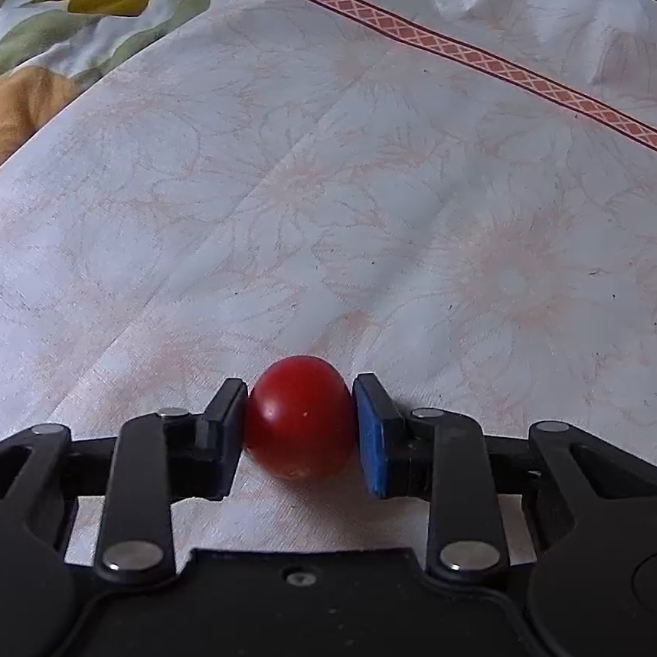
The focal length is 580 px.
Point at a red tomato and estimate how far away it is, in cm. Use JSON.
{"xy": [299, 431], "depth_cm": 12.9}
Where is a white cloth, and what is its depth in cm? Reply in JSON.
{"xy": [503, 185], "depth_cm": 21.3}
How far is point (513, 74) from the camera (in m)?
0.252
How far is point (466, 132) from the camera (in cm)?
23.1
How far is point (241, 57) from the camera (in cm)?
27.5
